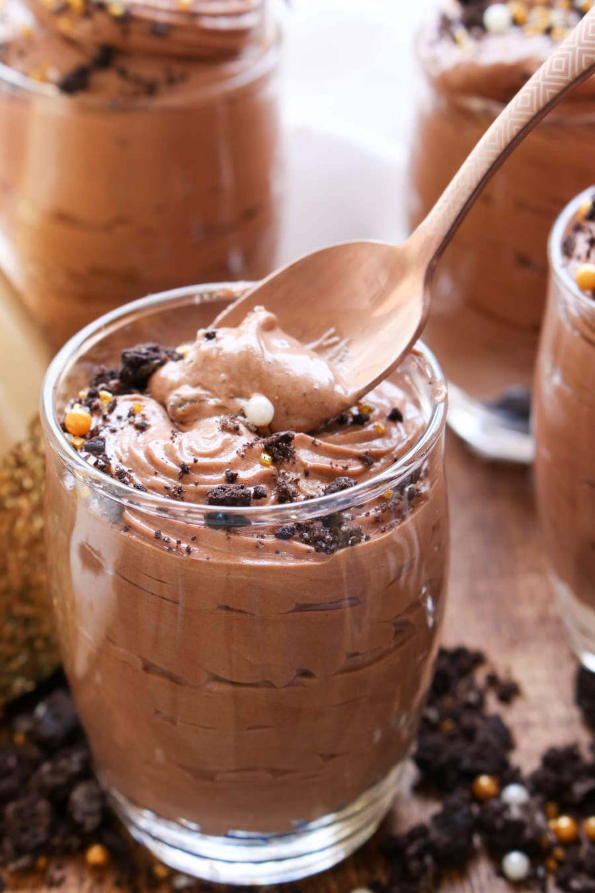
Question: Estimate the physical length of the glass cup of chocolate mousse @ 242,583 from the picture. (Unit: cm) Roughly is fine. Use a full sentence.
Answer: Along its longest axis, the glass cup of chocolate mousse @ 242,583 measures 9cm.

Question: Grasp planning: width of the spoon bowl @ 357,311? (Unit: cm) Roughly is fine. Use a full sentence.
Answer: The width of the spoon bowl @ 357,311 is 3cm.

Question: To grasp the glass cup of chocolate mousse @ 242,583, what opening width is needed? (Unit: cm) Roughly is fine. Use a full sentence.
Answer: The estimated width of the glass cup of chocolate mousse @ 242,583 is 6cm.

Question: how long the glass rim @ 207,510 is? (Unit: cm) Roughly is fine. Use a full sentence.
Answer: The longest side of the glass rim @ 207,510 is approximately 6cm.

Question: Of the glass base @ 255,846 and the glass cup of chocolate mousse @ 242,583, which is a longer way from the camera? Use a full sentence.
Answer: Between the glass base @ 255,846 and the glass cup of chocolate mousse @ 242,583, the more distant from the lens is the glass base.

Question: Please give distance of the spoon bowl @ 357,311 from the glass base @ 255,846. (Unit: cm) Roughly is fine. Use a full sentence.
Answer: The spoon bowl @ 357,311 and the glass base @ 255,846 are 9cm apart.

